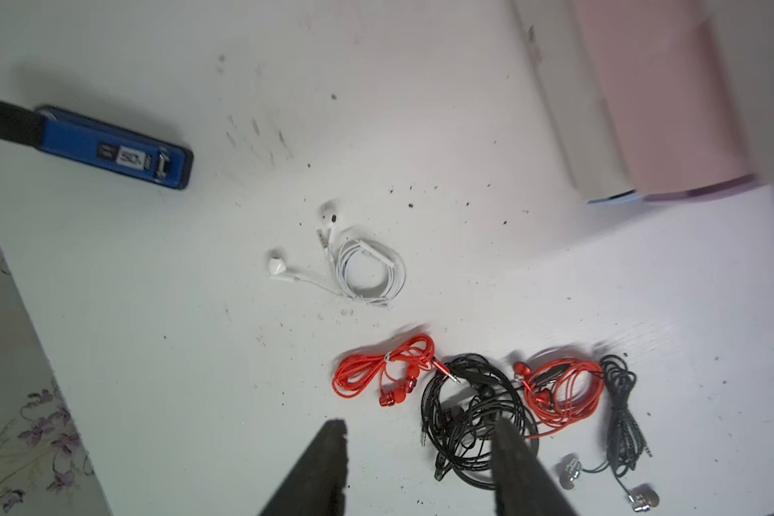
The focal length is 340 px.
Is the small blue gadget at 67,134 right of the gripper or left of it? Reply in plain English.
=> Pretty sure it's left.
With 11 cm more along my pointing direction, would I still be short of the small blue gadget at 67,134? Yes or no?
=> Yes.
